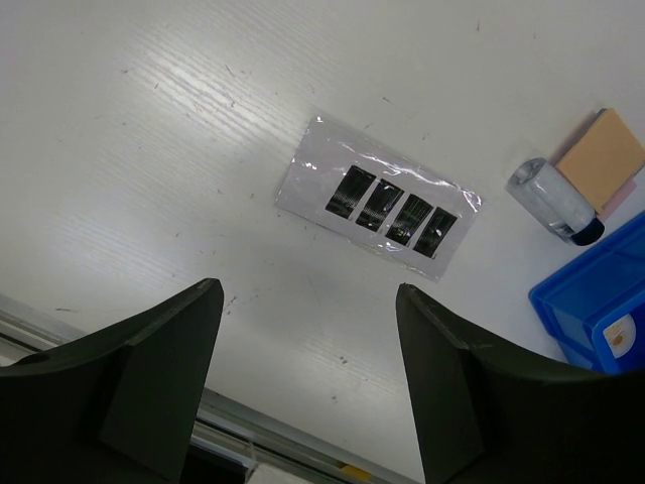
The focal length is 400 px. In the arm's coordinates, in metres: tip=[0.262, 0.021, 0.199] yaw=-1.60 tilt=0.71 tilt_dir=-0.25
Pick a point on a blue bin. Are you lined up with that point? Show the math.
Blue bin: at (590, 305)
Going straight down, the gripper lands at: (275, 222)
Gap right in the picture ≈ 0.259 m
Gap up in the picture ≈ -0.067 m
Picture right, in the arm's axes = (cos(yaw), sin(yaw)) = (cos(-1.60), sin(-1.60)) = (-0.029, -1.000)
Picture up, in the arm's axes = (-sin(yaw), cos(yaw)) = (1.000, -0.029)
Move = gap right × picture right + gap up × picture up = 0.259 × (-0.029, -1.000) + (-0.067) × (1.000, -0.029) = (-0.075, -0.257) m
New position = tip + move = (0.262, 0.021) + (-0.075, -0.257) = (0.187, -0.236) m
Length of the move = √((-0.075)² + (-0.257)²) = 0.268 m
Lined up (within 0.02 m)? 0.268 ≥ 0.02, so no
